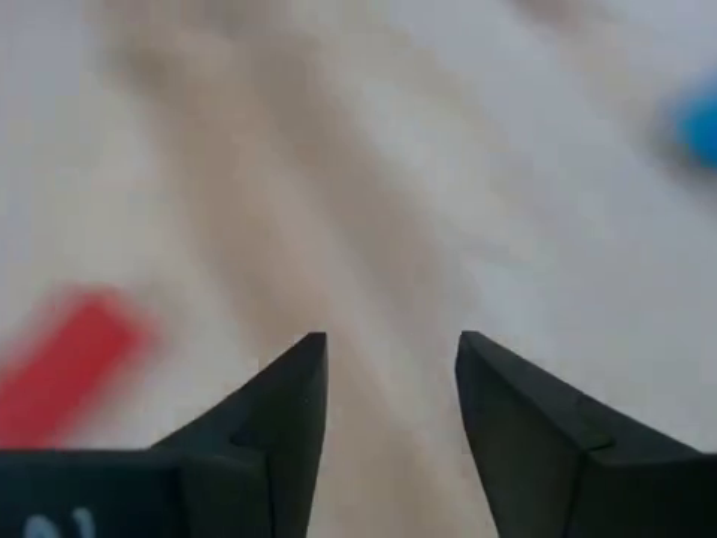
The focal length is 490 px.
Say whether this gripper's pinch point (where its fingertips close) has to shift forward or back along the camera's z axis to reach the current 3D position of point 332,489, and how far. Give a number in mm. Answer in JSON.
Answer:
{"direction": "forward", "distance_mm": 44}

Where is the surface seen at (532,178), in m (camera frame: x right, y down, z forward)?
(0.067, -0.035, 0.189)

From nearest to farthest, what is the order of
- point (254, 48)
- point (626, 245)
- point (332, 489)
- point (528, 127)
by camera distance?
point (332, 489), point (626, 245), point (528, 127), point (254, 48)

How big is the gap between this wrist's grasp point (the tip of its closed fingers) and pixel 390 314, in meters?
0.064

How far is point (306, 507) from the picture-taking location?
8.3 centimetres

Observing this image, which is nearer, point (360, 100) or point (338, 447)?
point (338, 447)

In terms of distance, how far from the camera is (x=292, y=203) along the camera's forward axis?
19.2 centimetres

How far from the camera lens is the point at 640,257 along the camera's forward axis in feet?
0.572

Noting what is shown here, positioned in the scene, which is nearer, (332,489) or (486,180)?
(332,489)

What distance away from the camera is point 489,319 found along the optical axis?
6.69 inches

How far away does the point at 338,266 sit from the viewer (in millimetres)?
181

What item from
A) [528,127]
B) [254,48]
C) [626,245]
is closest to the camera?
[626,245]

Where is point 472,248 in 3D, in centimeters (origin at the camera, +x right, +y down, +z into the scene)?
(4.2, -0.7, 18.0)

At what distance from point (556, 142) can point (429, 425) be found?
0.393ft

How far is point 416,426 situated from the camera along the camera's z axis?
159 millimetres

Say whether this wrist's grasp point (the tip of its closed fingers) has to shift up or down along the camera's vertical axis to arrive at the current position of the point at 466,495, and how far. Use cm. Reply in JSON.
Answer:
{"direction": "down", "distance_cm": 5.1}

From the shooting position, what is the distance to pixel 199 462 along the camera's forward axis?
3.9cm

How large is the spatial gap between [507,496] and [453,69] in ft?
0.590

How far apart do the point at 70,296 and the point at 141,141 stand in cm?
7.2

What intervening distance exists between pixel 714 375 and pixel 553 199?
0.078 m

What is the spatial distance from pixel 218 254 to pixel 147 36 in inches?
4.91

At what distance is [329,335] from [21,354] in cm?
11.5

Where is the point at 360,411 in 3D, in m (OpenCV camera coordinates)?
(0.001, 0.047, 0.161)

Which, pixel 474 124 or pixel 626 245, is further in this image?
pixel 474 124

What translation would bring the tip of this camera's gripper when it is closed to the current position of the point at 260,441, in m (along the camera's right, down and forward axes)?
(-0.021, 0.002, -0.049)

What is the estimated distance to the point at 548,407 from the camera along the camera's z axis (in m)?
0.071

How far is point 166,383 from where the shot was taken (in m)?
0.169
